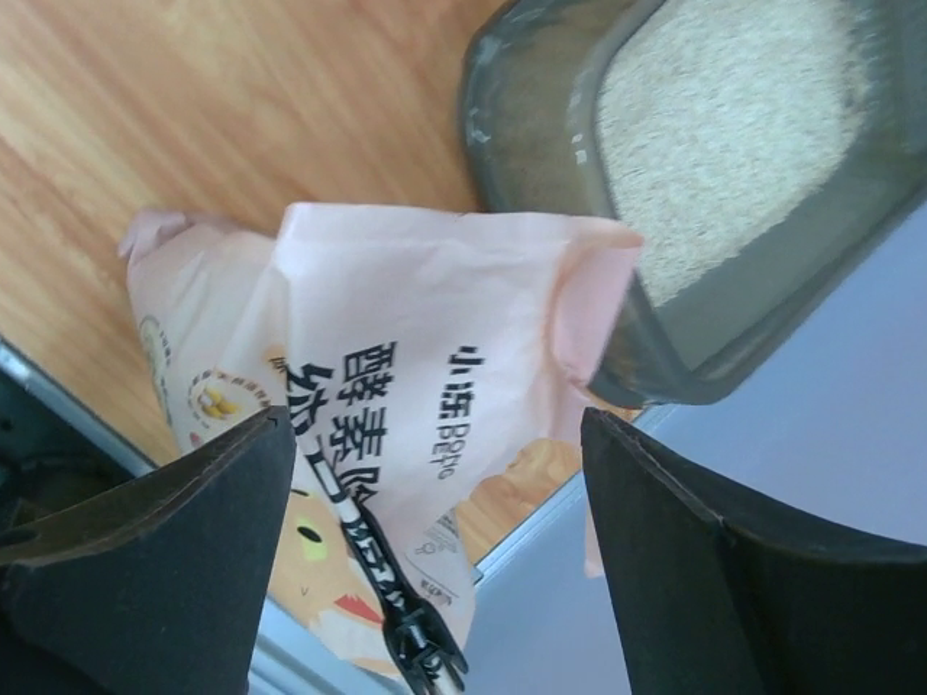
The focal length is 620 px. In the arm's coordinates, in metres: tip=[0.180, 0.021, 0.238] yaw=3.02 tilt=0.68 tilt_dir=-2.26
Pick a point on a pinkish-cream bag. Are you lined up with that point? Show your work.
Pinkish-cream bag: pixel (410, 322)
Spot straight below the gripper: (351, 348)
Gap right in the picture ~ 0.020 m
Gap up in the picture ~ 0.007 m
Picture right, in the arm's axes = (cos(yaw), sin(yaw)) = (cos(3.02), sin(3.02)) = (-0.993, 0.121)
Picture up, in the arm's axes = (-sin(yaw), cos(yaw)) = (-0.121, -0.993)
Move = gap right * picture right + gap up * picture up = 0.020 * (-0.993, 0.121) + 0.007 * (-0.121, -0.993) = (-0.021, -0.005) m
Goal = tip + move = (0.180, 0.021) + (-0.021, -0.005) = (0.159, 0.016) m
Length of the move = sqrt((-0.021)**2 + (-0.005)**2) = 0.022 m
Lined up (within 0.02 m)? 0.022 >= 0.02, so no
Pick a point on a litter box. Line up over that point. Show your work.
Litter box: pixel (561, 36)
Spot straight below the gripper: (351, 348)
Gap right in the picture ~ 0.119 m
Gap up in the picture ~ 0.107 m
Picture right, in the arm's axes = (cos(yaw), sin(yaw)) = (cos(3.02), sin(3.02)) = (-0.993, 0.121)
Picture up, in the arm's axes = (-sin(yaw), cos(yaw)) = (-0.121, -0.993)
Move = gap right * picture right + gap up * picture up = 0.119 * (-0.993, 0.121) + 0.107 * (-0.121, -0.993) = (-0.131, -0.092) m
Goal = tip + move = (0.180, 0.021) + (-0.131, -0.092) = (0.049, -0.071) m
Length of the move = sqrt((-0.131)**2 + (-0.092)**2) = 0.160 m
Lined up already (within 0.02 m)? 0.160 >= 0.02, so no
